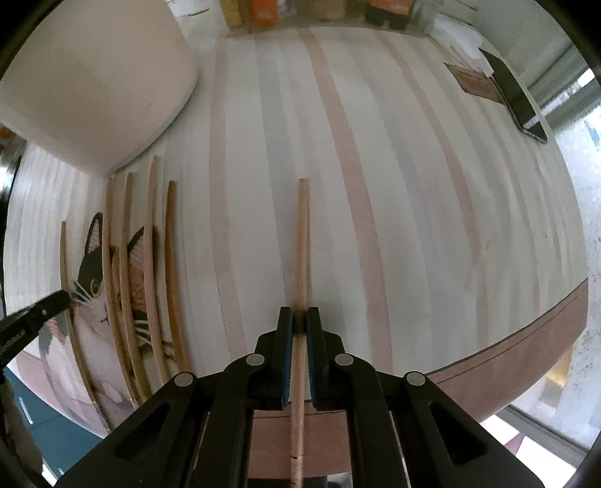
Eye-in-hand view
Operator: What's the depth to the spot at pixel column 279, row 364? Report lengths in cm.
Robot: The camera is 7.4 centimeters from the spot at pixel column 279, row 364.
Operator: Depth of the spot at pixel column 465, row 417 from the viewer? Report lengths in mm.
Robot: That's 42 millimeters.
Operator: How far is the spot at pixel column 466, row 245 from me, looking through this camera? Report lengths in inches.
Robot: Looks like 5.1 inches.
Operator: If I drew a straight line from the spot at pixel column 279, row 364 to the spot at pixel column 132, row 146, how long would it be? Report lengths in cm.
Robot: Best guess: 18.1 centimeters.
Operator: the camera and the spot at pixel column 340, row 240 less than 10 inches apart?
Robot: yes
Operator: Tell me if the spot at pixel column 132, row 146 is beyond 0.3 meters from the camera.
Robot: no
